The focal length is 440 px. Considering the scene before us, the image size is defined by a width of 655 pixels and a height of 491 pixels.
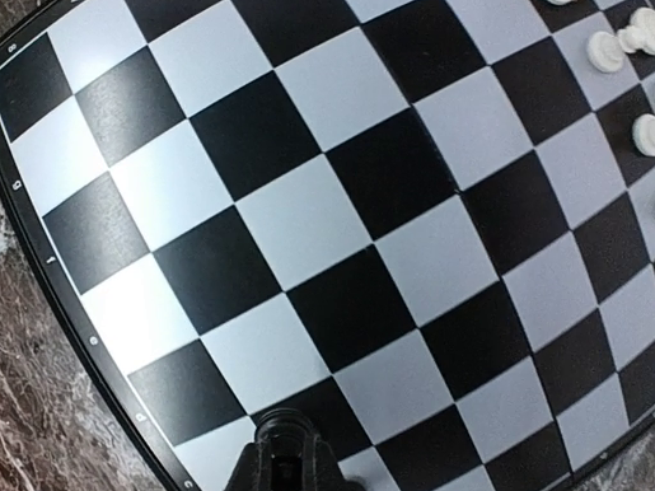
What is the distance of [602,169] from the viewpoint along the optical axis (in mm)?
137

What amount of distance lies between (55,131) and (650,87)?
0.743 ft

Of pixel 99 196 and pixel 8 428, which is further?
pixel 8 428

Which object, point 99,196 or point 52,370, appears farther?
point 52,370

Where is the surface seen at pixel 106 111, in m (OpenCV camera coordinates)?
(-0.073, -0.045, 0.127)

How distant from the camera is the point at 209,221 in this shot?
13.2 centimetres

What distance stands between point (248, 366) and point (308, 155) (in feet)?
0.23

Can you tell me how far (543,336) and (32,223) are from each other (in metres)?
0.18

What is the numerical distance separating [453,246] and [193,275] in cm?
8.3

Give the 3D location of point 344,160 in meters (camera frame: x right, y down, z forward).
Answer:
(0.005, -0.026, 0.133)

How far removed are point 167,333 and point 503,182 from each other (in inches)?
4.76

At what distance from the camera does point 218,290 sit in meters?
0.13

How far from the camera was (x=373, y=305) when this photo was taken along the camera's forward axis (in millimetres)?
136

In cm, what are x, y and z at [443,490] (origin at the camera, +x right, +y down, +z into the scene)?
(4.5, 9.2, 14.4)

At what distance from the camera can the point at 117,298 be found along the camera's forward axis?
0.434 ft

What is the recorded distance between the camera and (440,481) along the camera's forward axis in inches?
5.64

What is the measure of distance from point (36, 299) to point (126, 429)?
64 millimetres

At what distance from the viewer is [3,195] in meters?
0.13

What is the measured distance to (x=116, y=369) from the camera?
0.13 m

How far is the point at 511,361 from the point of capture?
14.1 centimetres
